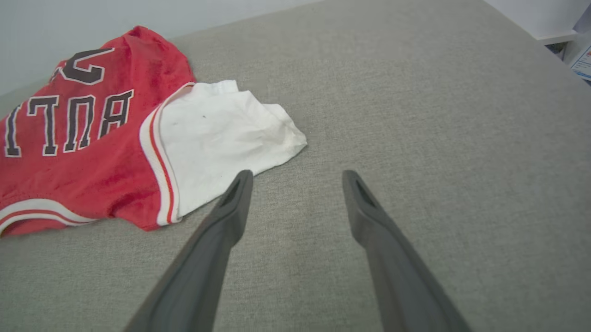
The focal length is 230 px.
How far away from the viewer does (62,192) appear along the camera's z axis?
0.615 ft

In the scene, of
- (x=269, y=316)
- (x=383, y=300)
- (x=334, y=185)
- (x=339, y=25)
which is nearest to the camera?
(x=383, y=300)

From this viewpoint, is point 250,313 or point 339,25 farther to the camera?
point 339,25

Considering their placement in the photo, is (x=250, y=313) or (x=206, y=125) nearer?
(x=250, y=313)

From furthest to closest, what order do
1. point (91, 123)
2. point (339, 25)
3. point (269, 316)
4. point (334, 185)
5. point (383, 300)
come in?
point (339, 25) → point (91, 123) → point (334, 185) → point (269, 316) → point (383, 300)

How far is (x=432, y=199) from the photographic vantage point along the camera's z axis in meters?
0.162

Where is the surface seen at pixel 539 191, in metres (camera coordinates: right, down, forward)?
(0.175, 0.021, 0.152)

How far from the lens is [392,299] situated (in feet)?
0.199

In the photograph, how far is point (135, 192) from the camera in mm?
186

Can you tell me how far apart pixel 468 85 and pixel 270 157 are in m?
0.199

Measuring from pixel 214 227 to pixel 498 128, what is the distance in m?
0.230

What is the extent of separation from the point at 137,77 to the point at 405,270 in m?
0.310

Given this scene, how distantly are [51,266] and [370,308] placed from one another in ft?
0.883

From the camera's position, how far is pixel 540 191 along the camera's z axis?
15.2cm

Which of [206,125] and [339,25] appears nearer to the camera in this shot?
[206,125]

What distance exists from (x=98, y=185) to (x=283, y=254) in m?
0.165

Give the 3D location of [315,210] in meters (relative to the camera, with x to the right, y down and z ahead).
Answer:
(0.016, 0.037, 0.173)

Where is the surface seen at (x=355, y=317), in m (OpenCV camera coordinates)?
(0.038, 0.096, 0.137)

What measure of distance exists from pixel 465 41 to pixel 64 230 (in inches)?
17.93

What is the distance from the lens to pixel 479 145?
17.6 cm

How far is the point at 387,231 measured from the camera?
0.248ft

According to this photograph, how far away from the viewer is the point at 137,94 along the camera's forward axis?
9.61 inches

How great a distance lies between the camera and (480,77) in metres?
0.212
